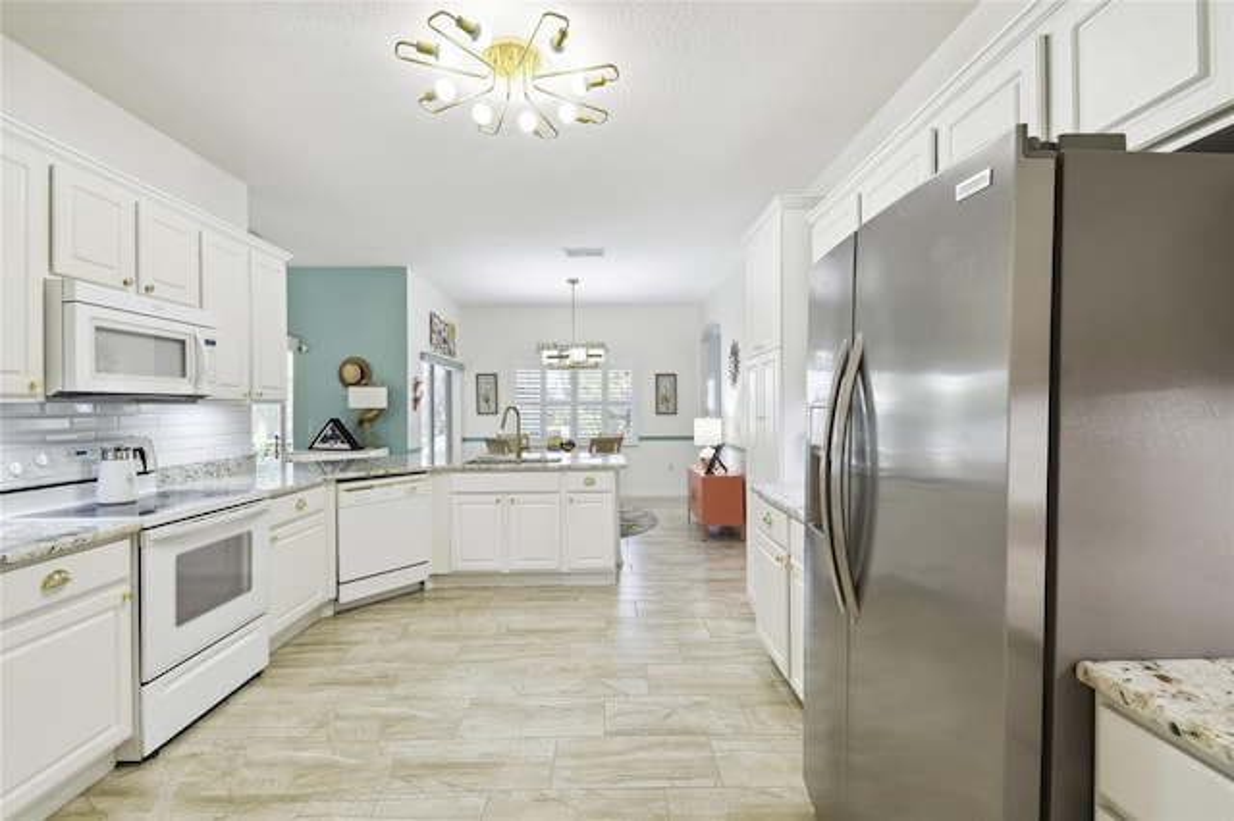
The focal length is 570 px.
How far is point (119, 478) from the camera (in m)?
2.377
